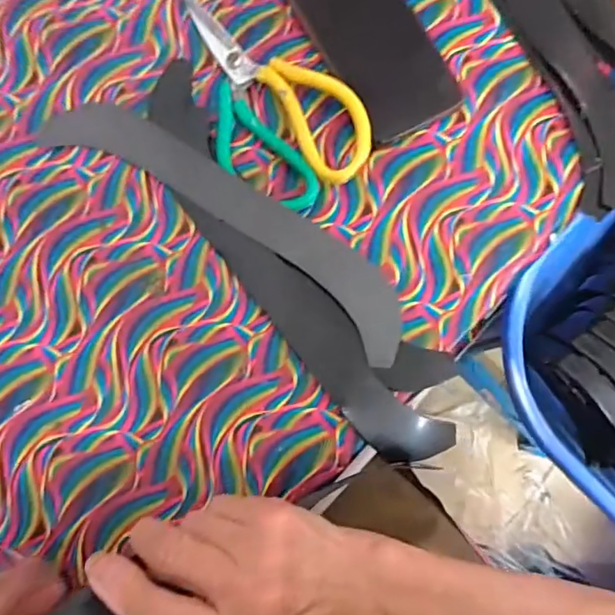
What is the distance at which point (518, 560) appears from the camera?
3.257 feet

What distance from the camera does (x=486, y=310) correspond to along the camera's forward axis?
37.1 cm

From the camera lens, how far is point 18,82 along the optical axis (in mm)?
407

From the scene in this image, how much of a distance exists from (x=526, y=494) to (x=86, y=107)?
981 mm

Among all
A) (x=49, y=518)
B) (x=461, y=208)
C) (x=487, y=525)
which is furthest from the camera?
(x=487, y=525)

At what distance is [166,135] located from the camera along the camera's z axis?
0.390 m

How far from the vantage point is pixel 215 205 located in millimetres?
377

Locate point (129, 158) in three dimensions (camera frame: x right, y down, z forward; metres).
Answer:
(-0.129, -0.108, 0.392)

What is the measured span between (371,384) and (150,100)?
26.1 centimetres

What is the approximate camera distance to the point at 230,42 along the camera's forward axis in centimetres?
40.4

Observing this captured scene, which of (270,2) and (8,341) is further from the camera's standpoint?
(270,2)

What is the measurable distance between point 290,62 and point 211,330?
20.0 centimetres

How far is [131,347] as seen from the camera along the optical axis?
36.9 cm

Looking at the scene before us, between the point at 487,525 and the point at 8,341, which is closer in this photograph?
the point at 8,341

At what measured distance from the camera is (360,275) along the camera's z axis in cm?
37.5

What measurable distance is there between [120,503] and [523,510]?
881 mm

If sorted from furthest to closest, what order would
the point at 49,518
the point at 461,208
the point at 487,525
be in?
1. the point at 487,525
2. the point at 461,208
3. the point at 49,518

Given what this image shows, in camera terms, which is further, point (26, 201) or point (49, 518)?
point (26, 201)

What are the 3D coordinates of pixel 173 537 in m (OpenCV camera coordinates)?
(-0.067, 0.115, 0.271)

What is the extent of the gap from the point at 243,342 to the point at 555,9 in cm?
34.6

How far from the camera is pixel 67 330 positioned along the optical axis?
371 mm

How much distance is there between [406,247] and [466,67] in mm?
150

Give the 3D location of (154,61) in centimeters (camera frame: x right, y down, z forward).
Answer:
(-11.6, -18.7, 41.0)
